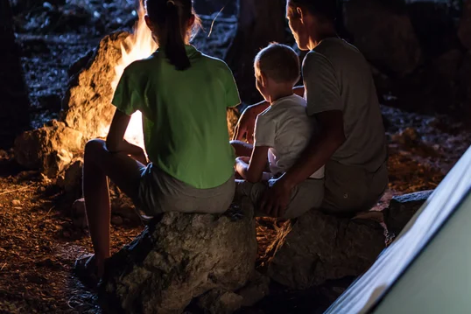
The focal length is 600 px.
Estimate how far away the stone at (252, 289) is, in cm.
326.0
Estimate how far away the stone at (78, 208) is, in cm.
417.6
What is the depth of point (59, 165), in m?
4.86
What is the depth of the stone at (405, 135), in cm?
706.8
